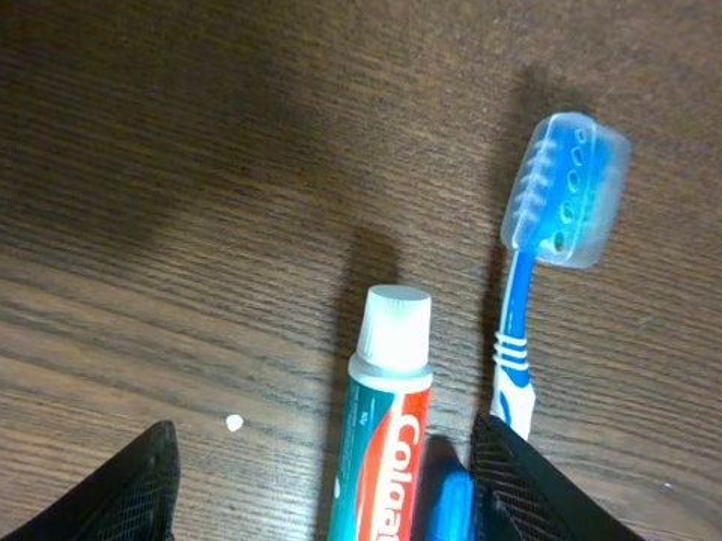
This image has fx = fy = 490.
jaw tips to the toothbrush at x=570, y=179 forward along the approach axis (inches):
2
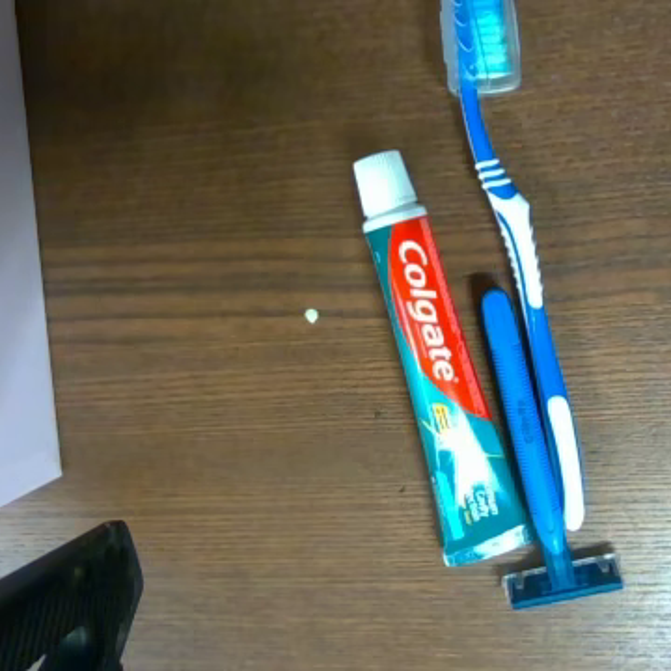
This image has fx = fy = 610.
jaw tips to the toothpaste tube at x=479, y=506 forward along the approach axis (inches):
4
